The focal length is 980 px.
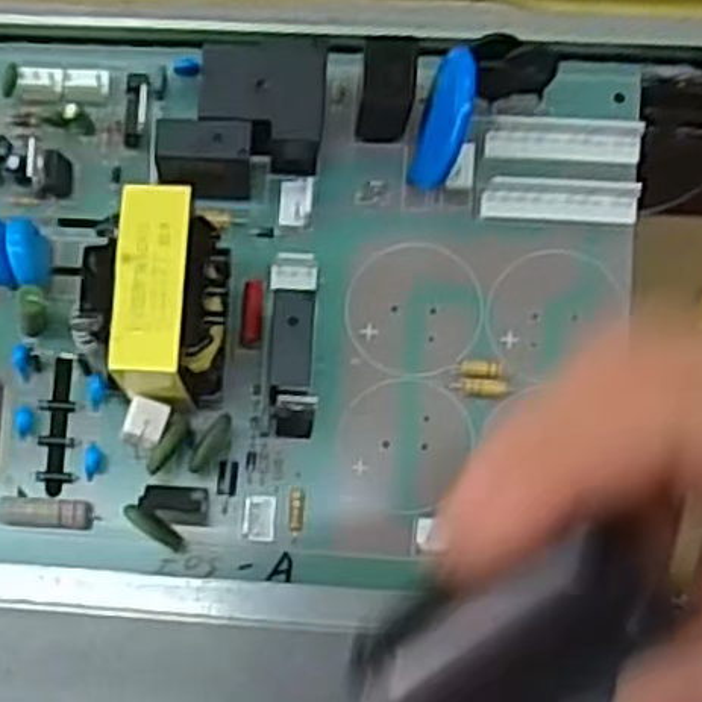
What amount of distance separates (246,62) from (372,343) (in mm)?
77

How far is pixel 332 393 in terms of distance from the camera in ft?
0.868

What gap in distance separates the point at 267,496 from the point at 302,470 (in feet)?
0.038

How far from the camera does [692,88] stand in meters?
0.300

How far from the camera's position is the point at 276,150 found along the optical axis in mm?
276

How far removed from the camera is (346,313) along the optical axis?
0.886 ft

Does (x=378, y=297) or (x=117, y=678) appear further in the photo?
(x=378, y=297)

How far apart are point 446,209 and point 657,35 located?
0.229ft

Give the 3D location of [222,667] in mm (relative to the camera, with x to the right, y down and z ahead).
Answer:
(-31, 78, 232)

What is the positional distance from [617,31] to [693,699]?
0.189 meters

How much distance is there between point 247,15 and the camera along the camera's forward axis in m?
0.282

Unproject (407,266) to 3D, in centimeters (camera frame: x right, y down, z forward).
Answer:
(1.3, -2.1, 27.6)

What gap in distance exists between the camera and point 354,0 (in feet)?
0.935

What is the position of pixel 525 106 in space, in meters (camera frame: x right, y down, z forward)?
(0.043, -0.062, 0.285)

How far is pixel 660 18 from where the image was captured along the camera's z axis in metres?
0.290

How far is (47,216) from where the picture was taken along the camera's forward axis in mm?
269

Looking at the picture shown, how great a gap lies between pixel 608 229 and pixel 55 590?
17.3cm

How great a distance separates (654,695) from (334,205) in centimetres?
15.8

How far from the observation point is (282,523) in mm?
254
